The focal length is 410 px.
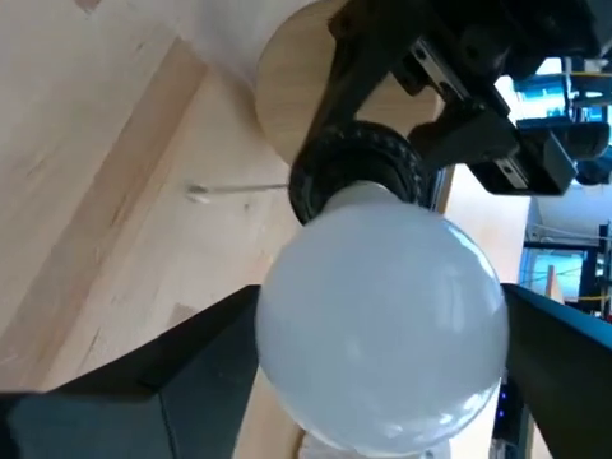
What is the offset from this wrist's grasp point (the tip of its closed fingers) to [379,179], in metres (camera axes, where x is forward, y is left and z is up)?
(0.038, -0.006, 0.037)

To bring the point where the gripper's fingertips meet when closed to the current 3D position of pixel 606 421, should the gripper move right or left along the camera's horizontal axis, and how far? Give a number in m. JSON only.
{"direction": "right", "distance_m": 0.028}

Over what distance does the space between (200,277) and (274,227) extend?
8.6cm

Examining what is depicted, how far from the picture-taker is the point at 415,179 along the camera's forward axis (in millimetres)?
156

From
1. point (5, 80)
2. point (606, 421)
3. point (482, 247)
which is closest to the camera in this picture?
point (606, 421)

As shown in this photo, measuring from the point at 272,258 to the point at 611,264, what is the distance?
3150 millimetres

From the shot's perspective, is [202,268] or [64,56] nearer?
[64,56]

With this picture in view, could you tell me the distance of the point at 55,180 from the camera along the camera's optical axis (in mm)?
236

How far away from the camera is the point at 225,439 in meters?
0.083

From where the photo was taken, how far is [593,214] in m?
3.653

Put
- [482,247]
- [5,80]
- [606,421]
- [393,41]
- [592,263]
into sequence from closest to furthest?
[606,421], [393,41], [5,80], [482,247], [592,263]

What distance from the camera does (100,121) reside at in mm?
252

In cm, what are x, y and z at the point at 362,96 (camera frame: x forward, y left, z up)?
(17.7, -2.5, 5.7)

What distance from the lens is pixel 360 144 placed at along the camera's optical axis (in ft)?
0.493

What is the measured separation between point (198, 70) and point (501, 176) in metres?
0.218

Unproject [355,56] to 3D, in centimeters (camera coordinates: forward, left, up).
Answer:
(17.9, -2.2, 7.5)

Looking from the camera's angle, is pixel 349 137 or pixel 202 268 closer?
pixel 349 137

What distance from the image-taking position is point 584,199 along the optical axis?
3667 mm

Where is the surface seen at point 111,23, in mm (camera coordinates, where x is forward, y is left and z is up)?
(254, 114, 121)

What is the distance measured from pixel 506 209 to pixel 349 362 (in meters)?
1.164

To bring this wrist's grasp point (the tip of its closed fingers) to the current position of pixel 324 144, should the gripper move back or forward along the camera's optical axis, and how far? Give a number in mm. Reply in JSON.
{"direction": "forward", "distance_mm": 45}

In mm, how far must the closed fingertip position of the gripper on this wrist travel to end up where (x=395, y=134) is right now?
74

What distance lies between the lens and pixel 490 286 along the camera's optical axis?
0.087 m

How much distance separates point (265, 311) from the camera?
0.091m

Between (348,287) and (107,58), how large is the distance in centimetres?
24.0

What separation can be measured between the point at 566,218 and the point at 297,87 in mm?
4307

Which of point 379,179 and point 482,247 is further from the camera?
point 482,247
